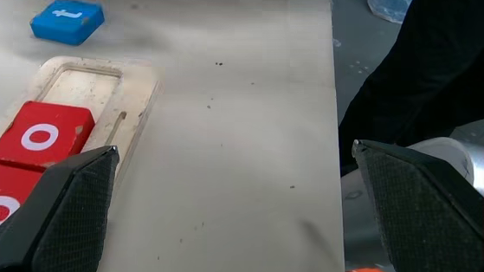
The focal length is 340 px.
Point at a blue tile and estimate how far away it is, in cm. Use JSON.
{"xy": [67, 21], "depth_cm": 19.0}
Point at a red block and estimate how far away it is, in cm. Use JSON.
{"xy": [46, 132], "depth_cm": 13.7}
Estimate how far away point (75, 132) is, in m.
0.137
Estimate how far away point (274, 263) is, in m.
0.115
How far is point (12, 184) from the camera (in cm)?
12.1
